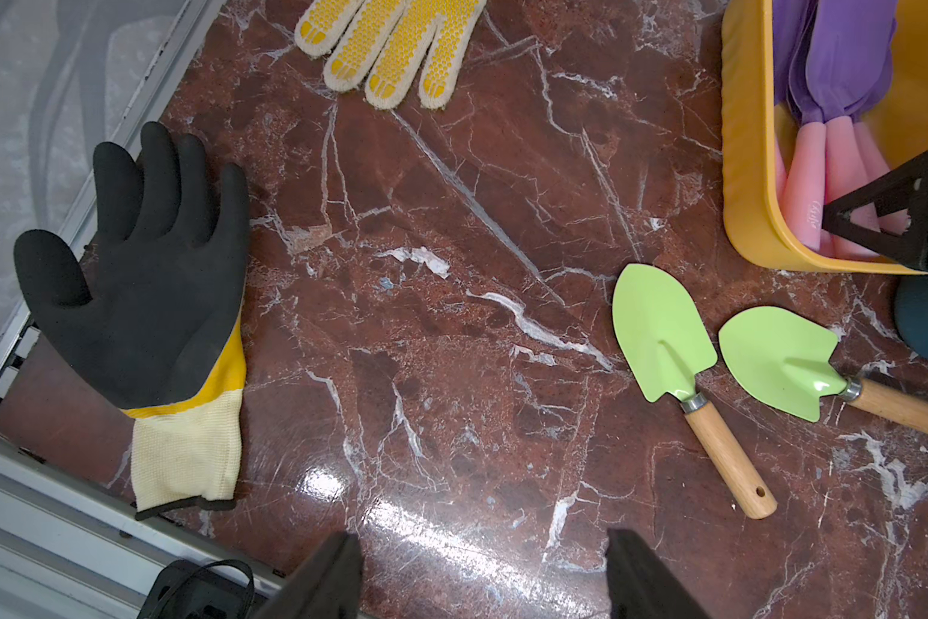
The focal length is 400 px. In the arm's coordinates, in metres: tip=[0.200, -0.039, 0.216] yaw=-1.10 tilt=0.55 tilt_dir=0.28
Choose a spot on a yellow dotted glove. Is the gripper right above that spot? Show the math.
Yellow dotted glove: at (409, 5)
Where the gripper would land: (449, 417)
Gap right in the image ~ -0.033 m
Gap up in the image ~ 0.295 m
Image right, in the arm's axes = (cos(yaw), sin(yaw)) = (cos(-1.10), sin(-1.10)) = (0.454, -0.891)
Image up, in the arm's axes = (-sin(yaw), cos(yaw)) = (0.891, 0.454)
Move = gap right * image right + gap up * image up = -0.033 * (0.454, -0.891) + 0.295 * (0.891, 0.454) = (0.248, 0.163) m
Target = tip + move = (0.200, -0.039) + (0.248, 0.163) = (0.448, 0.124) m
Distance to move = sqrt(0.248**2 + 0.163**2) = 0.297 m
Lined up (within 0.02 m)? 0.297 >= 0.02, so no
